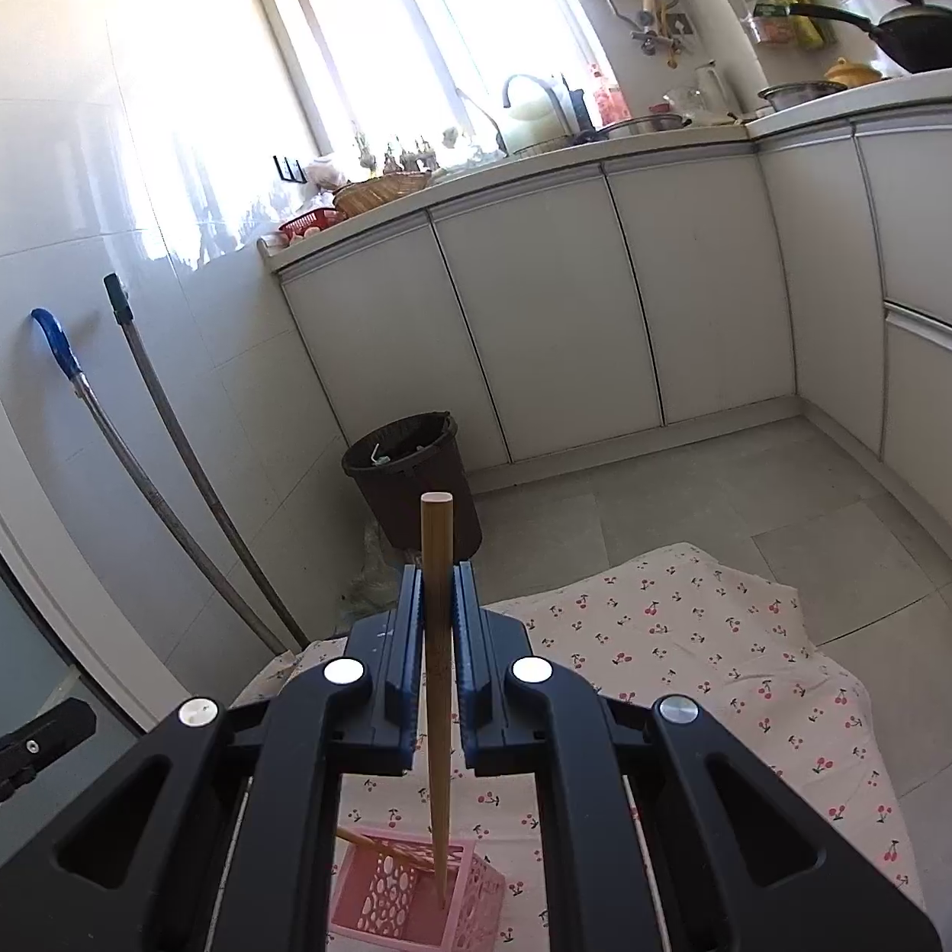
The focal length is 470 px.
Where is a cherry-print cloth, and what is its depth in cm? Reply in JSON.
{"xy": [673, 619], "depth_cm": 38.9}
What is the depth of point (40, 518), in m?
0.32
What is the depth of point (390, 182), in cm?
100.6
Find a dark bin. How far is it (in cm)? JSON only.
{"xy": [398, 440], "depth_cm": 111.3}
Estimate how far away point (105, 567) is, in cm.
48.2
